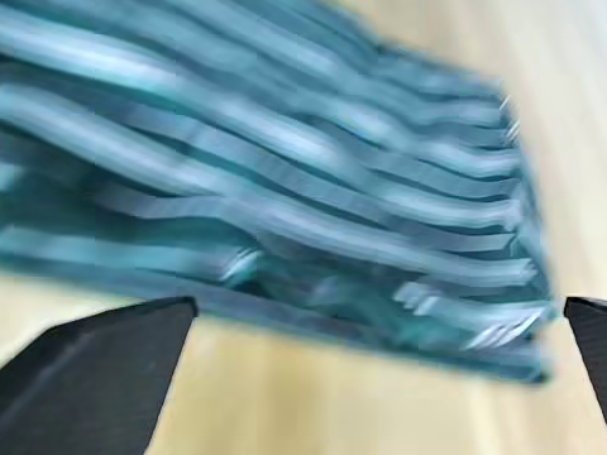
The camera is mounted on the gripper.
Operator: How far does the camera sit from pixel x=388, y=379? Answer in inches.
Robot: Roughly 6.6 inches from the viewpoint.
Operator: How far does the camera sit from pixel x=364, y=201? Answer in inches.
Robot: Roughly 8.7 inches from the viewpoint.
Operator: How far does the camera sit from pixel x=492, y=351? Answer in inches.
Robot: Roughly 7.8 inches from the viewpoint.
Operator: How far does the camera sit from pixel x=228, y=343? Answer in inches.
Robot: Roughly 6.1 inches from the viewpoint.
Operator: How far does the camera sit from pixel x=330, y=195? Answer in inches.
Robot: Roughly 8.4 inches from the viewpoint.
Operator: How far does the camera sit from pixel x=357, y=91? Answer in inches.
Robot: Roughly 10.7 inches from the viewpoint.
